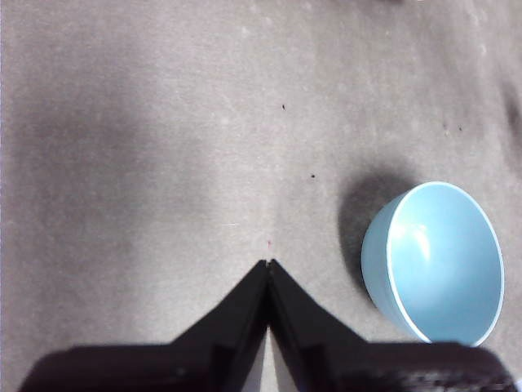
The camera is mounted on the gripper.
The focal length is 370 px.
**Is the blue bowl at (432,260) on the gripper's right or left side?**
Right

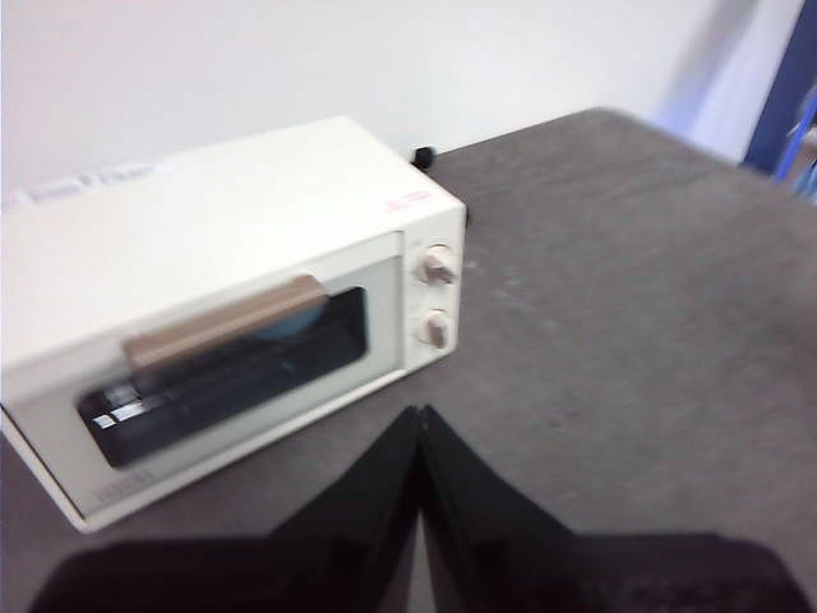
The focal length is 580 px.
**Is the handle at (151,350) on the gripper's right or left side?**
Left

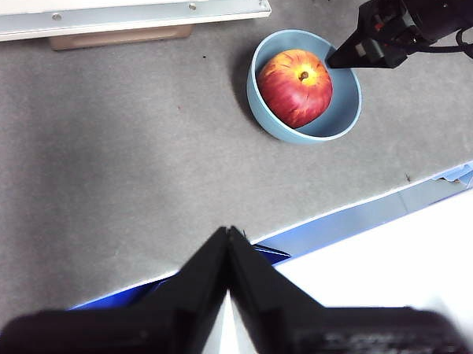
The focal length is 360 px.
**Is the blue bowl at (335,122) on the gripper's right or left side?**
Right

